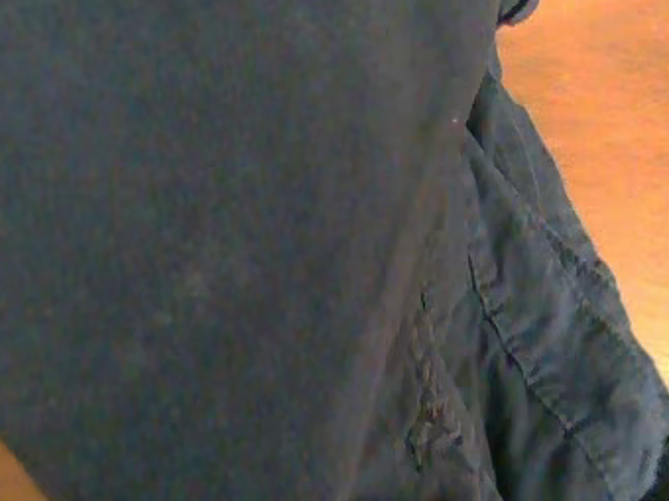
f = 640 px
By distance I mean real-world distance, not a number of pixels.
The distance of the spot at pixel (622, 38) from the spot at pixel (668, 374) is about 153 mm.
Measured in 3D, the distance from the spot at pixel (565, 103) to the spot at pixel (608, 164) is 32 mm.
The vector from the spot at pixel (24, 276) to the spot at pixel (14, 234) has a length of 11 mm.
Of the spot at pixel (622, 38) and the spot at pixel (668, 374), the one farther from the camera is the spot at pixel (622, 38).
